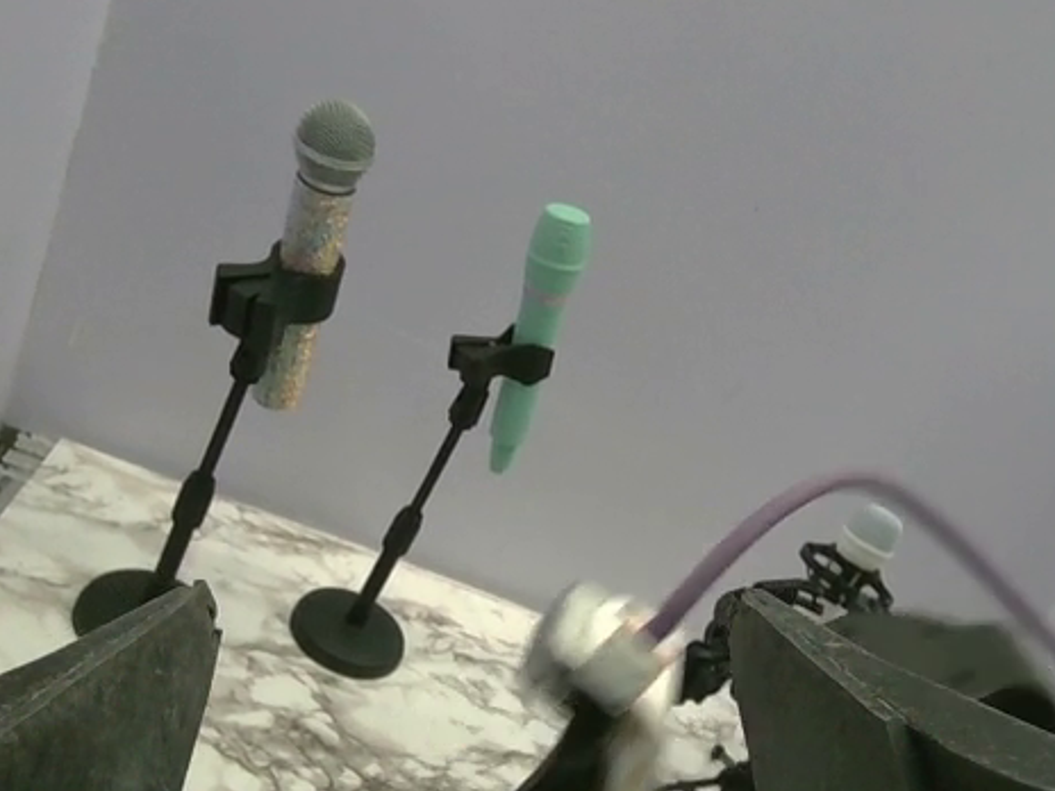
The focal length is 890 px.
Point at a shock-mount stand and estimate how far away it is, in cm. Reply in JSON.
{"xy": [344, 630], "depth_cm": 81.5}
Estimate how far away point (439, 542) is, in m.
0.994
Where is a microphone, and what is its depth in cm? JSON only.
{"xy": [333, 135], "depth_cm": 53.8}
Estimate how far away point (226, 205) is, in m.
0.794
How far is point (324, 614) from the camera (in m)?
0.819
